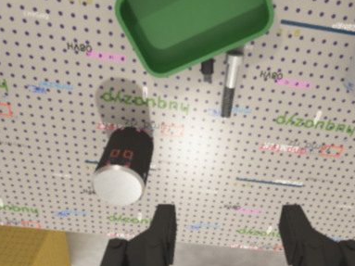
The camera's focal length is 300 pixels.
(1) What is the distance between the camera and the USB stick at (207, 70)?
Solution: About 42.8 centimetres.
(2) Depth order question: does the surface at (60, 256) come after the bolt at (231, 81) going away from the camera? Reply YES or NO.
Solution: YES.
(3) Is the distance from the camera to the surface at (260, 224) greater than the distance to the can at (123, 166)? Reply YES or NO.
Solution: YES.
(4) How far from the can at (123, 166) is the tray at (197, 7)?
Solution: About 22.4 centimetres.
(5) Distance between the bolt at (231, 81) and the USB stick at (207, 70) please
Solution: About 3.7 centimetres.
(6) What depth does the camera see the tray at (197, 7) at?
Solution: About 39.5 centimetres.
